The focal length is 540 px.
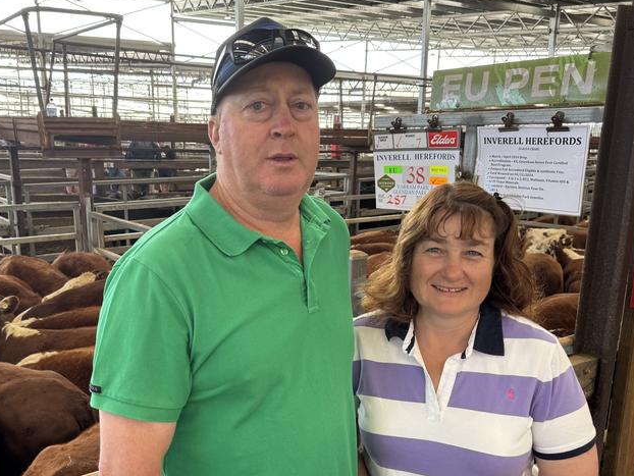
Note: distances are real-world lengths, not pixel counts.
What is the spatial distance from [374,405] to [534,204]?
102 centimetres

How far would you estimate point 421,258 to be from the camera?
157 centimetres

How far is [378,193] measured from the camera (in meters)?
2.60

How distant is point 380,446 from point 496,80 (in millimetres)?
1551

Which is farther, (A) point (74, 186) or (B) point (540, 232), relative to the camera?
(A) point (74, 186)

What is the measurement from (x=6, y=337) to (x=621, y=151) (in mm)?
3948

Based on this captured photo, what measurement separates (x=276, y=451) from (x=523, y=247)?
1006 millimetres

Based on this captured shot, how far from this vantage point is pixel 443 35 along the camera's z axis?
23.2 meters

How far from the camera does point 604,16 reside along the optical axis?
16715 mm

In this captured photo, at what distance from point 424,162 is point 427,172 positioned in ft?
0.16

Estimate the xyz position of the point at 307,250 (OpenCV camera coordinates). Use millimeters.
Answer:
(-24, 30, 1355)

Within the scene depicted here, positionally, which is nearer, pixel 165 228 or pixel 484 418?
pixel 165 228

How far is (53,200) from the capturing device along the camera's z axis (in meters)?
10.2

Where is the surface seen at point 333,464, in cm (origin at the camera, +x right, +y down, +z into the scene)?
(4, 54, 129)

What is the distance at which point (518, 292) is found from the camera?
159cm

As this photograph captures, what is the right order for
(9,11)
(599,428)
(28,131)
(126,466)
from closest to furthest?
(126,466) < (599,428) < (28,131) < (9,11)

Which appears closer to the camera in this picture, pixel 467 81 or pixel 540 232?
pixel 467 81

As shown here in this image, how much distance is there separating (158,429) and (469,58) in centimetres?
3152

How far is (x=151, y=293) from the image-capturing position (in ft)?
3.37

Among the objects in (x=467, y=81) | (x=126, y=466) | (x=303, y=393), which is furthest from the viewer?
(x=467, y=81)

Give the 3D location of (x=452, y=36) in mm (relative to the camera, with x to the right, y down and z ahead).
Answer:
(5882, -8791, 23613)

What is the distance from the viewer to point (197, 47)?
75.5 ft

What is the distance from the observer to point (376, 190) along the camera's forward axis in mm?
2626
